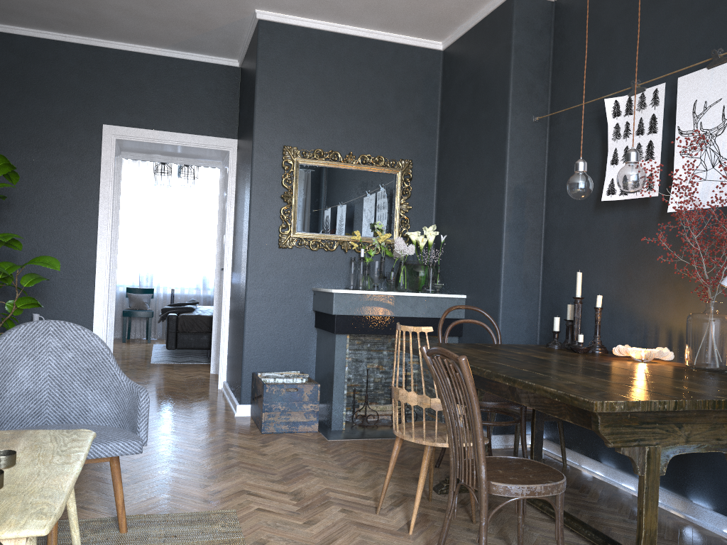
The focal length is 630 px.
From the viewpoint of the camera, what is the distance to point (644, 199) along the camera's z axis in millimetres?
3306

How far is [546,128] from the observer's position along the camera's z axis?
4166 mm

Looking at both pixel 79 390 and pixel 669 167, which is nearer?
pixel 79 390

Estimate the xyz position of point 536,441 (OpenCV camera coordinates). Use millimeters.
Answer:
(898, 828, 3271)

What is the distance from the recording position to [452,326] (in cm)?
359

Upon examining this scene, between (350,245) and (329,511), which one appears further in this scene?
(350,245)

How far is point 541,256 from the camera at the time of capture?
4166mm

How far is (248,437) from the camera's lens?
4.03m

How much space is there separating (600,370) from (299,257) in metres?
2.80

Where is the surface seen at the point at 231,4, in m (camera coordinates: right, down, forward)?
(-0.96, -2.02, 4.57)

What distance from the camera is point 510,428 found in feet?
13.5

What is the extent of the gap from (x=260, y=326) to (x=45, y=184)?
2.29 metres

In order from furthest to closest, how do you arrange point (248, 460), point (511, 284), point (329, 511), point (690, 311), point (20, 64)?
point (20, 64) > point (511, 284) > point (248, 460) > point (690, 311) > point (329, 511)

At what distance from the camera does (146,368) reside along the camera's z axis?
22.2 feet

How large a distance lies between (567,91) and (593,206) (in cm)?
82

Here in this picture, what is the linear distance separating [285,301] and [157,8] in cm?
239

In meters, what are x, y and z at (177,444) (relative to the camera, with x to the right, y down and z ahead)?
(-1.12, 0.97, 3.78)

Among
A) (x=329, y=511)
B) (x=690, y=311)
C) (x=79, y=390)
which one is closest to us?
(x=79, y=390)

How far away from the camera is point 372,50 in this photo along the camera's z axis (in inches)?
195

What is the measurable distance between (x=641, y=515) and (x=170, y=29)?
15.8 ft

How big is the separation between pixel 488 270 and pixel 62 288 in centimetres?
357

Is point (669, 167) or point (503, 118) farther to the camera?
point (503, 118)

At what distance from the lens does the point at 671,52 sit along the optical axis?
317cm
